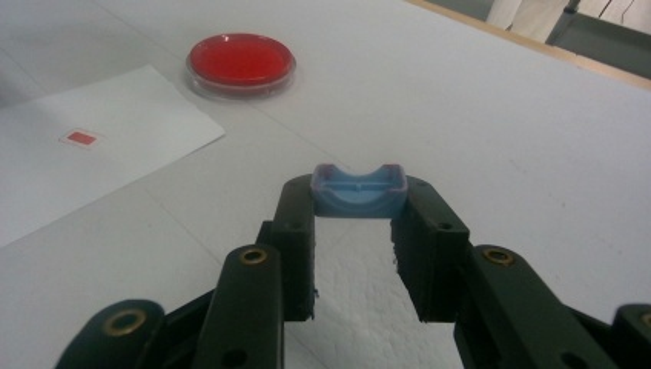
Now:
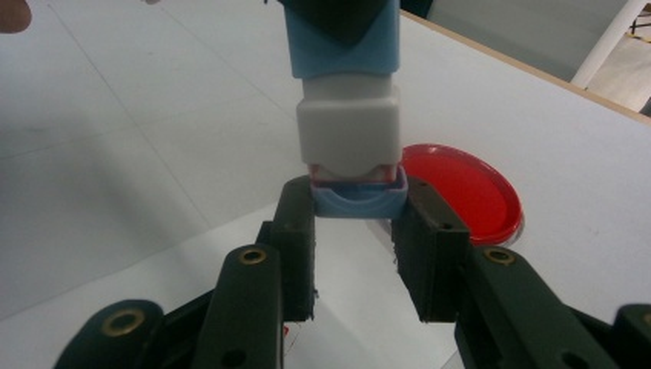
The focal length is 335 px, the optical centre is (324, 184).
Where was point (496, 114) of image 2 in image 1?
[323, 18]
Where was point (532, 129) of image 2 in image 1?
[348, 26]
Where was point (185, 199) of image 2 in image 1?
[31, 80]
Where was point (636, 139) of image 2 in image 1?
[436, 28]
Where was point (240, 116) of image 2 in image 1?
[91, 31]
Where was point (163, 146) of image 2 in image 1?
[16, 52]
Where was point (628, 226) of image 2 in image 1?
[390, 78]
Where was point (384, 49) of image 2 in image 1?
out of view
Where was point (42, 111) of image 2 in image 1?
out of view
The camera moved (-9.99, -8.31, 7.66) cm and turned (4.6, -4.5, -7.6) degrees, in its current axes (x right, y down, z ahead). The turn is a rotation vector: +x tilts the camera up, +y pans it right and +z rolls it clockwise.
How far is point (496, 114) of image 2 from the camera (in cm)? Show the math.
Same point in image 1: (323, 18)
Lens distortion: small
Corrected for the turn = (323, 18) rotated by (-4.6, 4.5, 7.6) degrees = (368, 52)
Disparity in x = 368 - 496 = -128 px
Pixels from centre = 368 - 324 = 44 px
Depth = (focal length * move right - pixels from centre * move ahead) / disparity = (335 * (-9.99) - 44 * 7.66) / (-128) = (-3346.65 - 337.04) / (-128) = -3683.69 / (-128) = 28.8 cm
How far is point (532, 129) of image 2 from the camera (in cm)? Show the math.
Same point in image 1: (348, 26)
Lens distortion: small
Corrected for the turn = (348, 26) rotated by (-4.6, 4.5, 7.6) degrees = (392, 62)
Disparity in x = 392 - 532 = -140 px
Pixels from centre = 392 - 324 = 68 px
Depth = (focal length * move right - pixels from centre * move ahead) / disparity = (335 * (-9.99) - 68 * 7.66) / (-140) = (-3346.65 - 520.88) / (-140) = -3867.53 / (-140) = 27.6 cm
